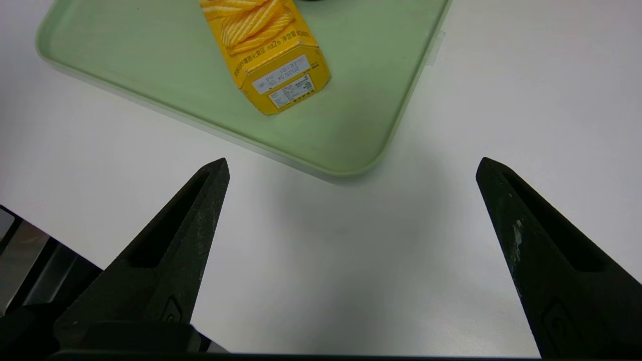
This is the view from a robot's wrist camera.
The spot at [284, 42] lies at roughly 20.4 cm from the camera.
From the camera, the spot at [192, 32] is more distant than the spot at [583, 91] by 8.1 cm.
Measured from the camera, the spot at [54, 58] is 33.2 cm away.
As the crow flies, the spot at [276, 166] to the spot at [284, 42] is 9.2 cm.
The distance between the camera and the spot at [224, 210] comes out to 25.7 cm.
